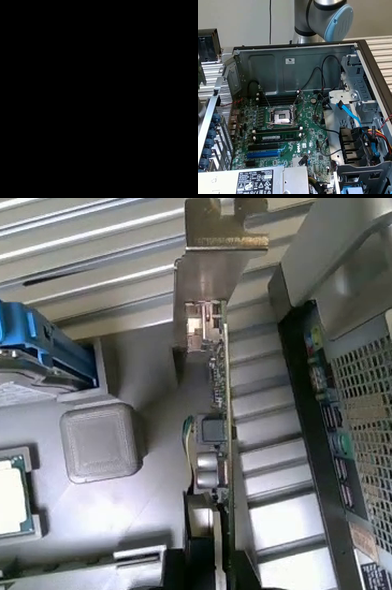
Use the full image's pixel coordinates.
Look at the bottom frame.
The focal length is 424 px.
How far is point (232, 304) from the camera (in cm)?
31.1
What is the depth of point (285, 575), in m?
0.30
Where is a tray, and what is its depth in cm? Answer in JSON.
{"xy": [142, 509], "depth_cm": 30.0}
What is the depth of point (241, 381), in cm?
30.9
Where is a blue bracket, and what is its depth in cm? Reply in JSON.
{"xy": [13, 326], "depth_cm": 15.6}
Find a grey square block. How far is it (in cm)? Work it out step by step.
Pixel: (99, 444)
Edge pixels: (98, 406), (108, 479)
Apparent span = √((108 − 98)² + (479 − 406)²) = 74 px
Physical span ≈ 2.8 cm
Depth = focal length × physical span ÷ apparent span = 424 × 2.8 ÷ 74 = 16.0 cm
